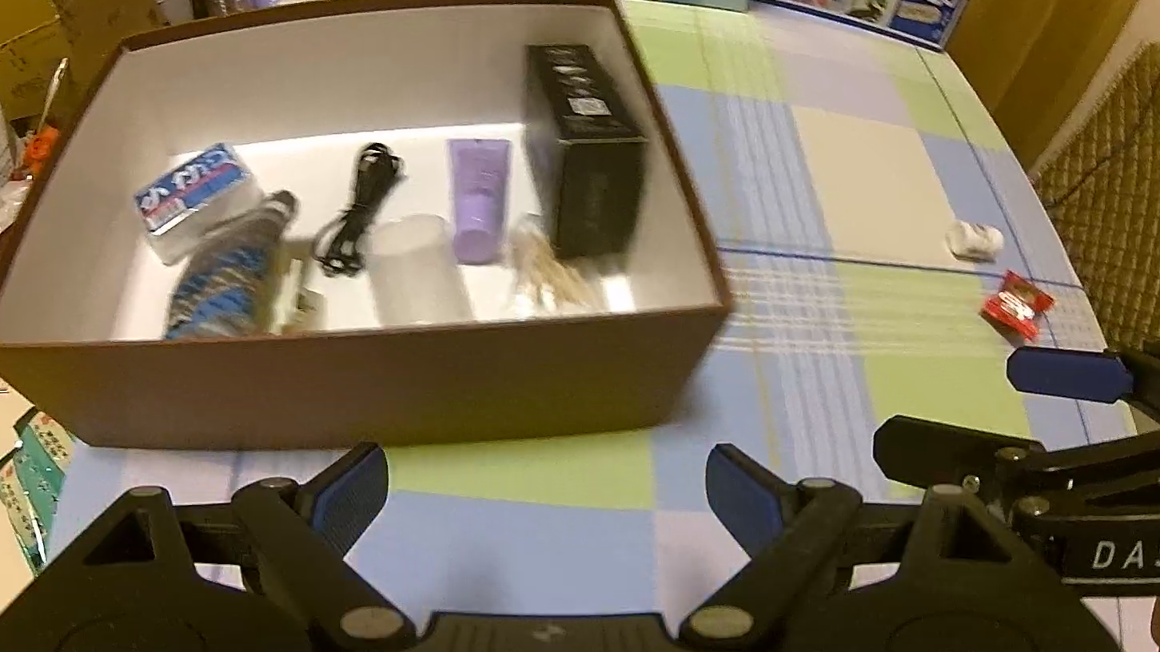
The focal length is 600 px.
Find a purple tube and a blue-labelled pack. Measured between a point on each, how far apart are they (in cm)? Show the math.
Purple tube: pixel (477, 196), depth ≈ 35.3 cm
Blue-labelled pack: pixel (196, 196), depth ≈ 33.3 cm
Difference across the image ≈ 18.4 cm
Depth difference = 35.3 - 33.3 = 2.0 cm
Straight-line distance = sqrt(difference across the image^2 + depth difference^2) = sqrt(18.4^2 + 2.0^2) = 18.5 cm
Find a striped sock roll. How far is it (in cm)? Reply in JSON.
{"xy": [232, 272], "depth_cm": 27.0}
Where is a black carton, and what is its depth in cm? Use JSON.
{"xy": [587, 153], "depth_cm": 28.5}
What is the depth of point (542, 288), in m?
0.335
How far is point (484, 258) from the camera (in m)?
0.352
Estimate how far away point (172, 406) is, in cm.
22.9
